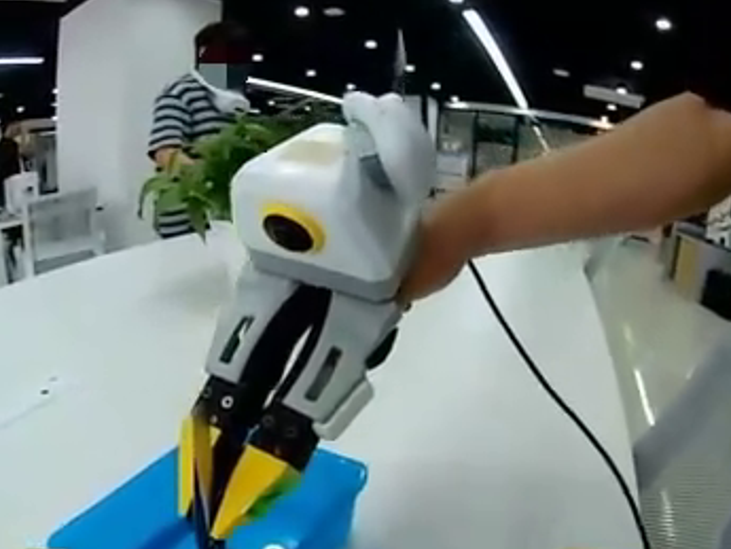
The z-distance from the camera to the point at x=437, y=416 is 43 cm.
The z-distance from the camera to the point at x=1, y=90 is 371 cm.
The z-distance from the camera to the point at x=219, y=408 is 19 cm.
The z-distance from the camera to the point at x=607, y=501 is 30 cm.
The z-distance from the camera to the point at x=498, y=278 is 101 cm.
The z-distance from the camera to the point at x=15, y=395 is 38 cm.
